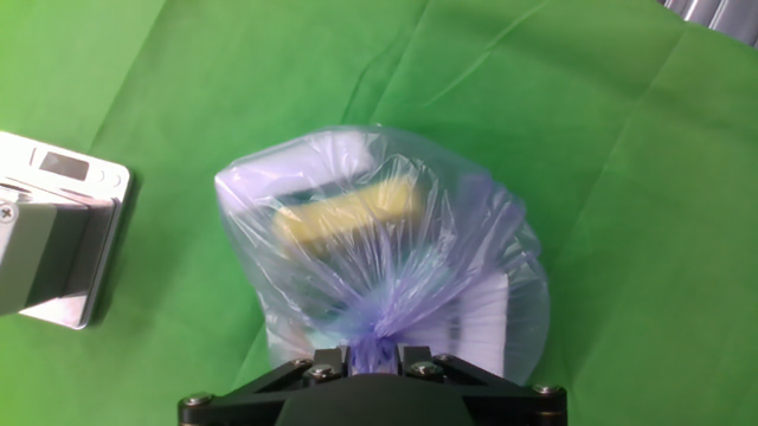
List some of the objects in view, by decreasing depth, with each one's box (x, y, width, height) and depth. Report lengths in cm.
1. silver digital scale: [0, 133, 131, 197]; 36.0 cm
2. yellow block: [274, 178, 149, 78]; 32.6 cm

